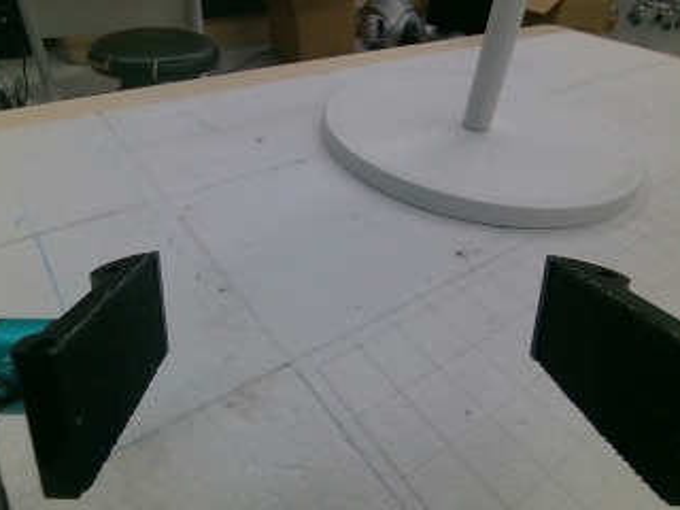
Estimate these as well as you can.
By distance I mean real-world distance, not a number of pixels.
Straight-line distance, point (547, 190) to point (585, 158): 6.1 centimeters.
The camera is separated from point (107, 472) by 13.2 centimeters.
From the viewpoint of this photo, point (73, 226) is 21.7 centimeters away.
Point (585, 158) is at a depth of 30.2 centimeters.
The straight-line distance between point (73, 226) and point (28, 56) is 239.8 centimeters.
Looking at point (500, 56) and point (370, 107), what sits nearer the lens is point (500, 56).
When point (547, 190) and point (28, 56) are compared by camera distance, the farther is point (28, 56).
